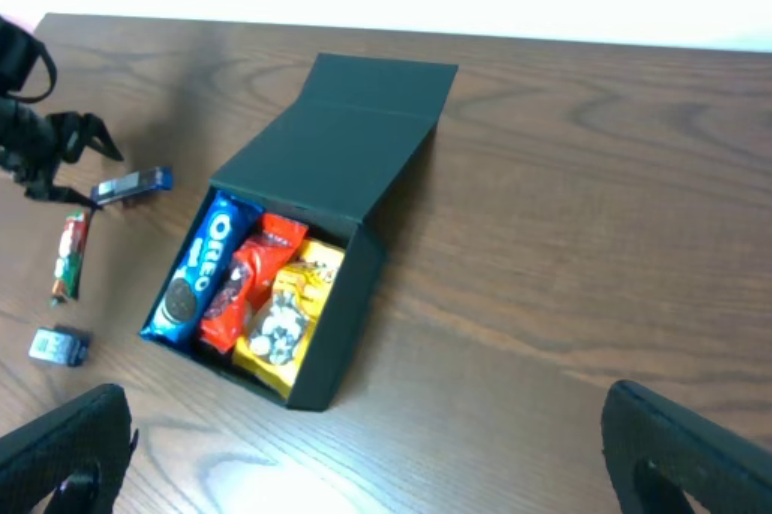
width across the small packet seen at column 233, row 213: 4.6 cm
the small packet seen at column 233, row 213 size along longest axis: 16.5 cm
